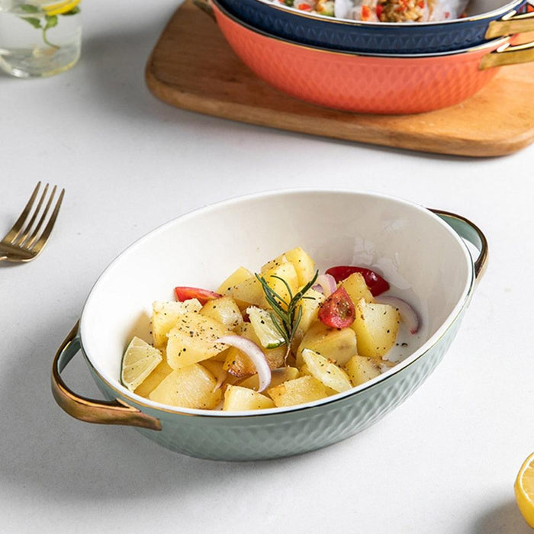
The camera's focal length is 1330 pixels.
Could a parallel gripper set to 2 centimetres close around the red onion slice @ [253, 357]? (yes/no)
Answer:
yes
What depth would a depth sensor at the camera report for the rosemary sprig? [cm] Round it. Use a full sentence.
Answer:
The rosemary sprig has a depth from the camera of 85 centimetres.
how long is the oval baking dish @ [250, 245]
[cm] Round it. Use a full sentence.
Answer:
Lengthwise, the oval baking dish @ [250, 245] comes in at around 30 centimetres.
